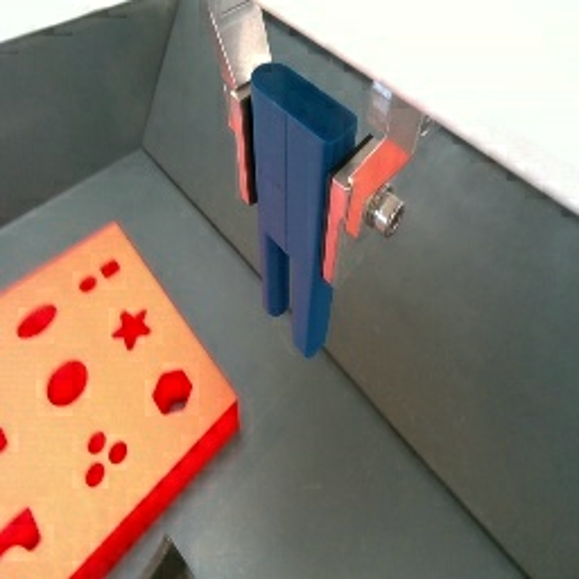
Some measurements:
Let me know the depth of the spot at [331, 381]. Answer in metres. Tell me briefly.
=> The spot at [331, 381] sits 0.392 m from the camera.
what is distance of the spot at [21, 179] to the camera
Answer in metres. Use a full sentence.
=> The distance between the camera and the spot at [21, 179] comes out to 0.466 m.
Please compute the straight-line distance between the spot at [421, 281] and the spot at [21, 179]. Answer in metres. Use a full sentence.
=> The spot at [421, 281] and the spot at [21, 179] are 0.511 m apart.
